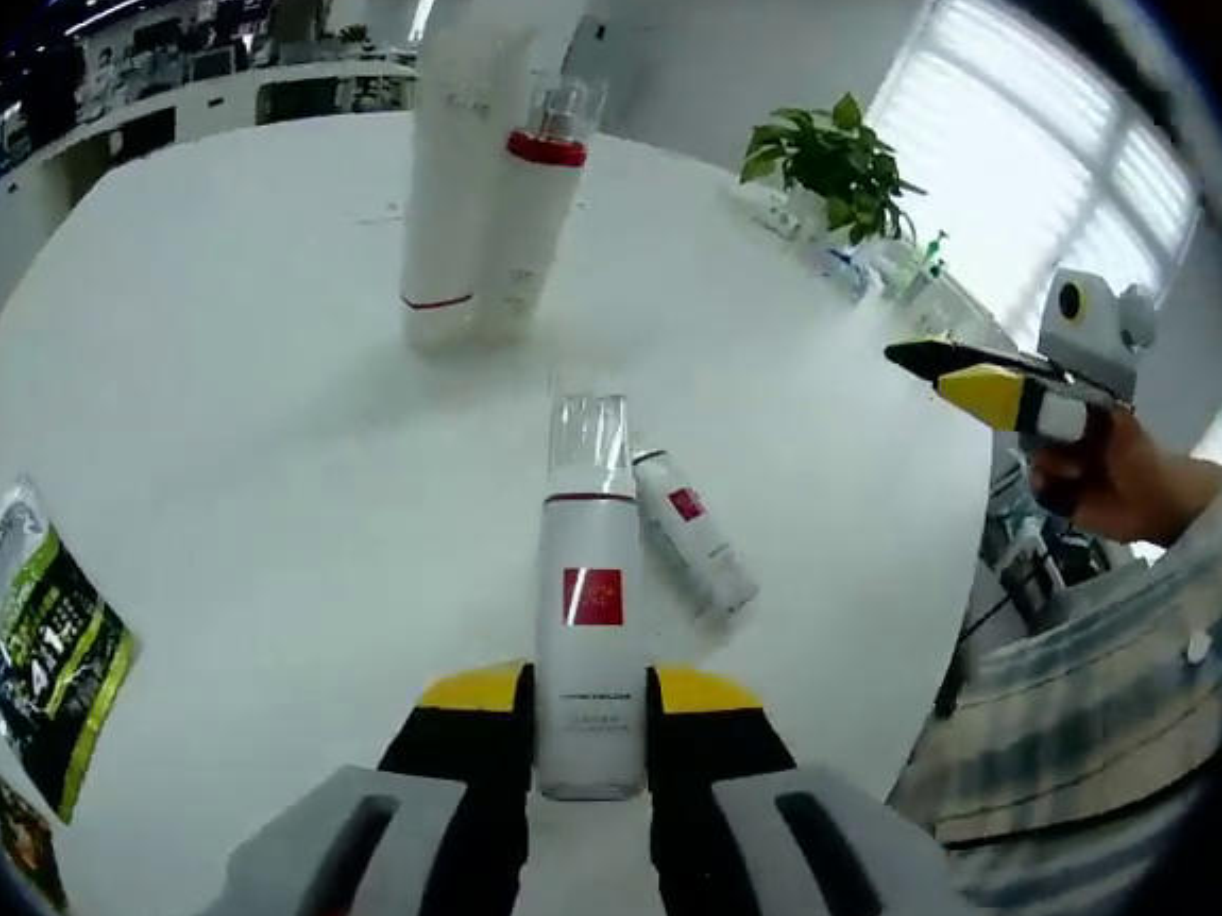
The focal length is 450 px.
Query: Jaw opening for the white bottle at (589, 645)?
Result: 25mm
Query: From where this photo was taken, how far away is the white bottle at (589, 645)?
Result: 100mm
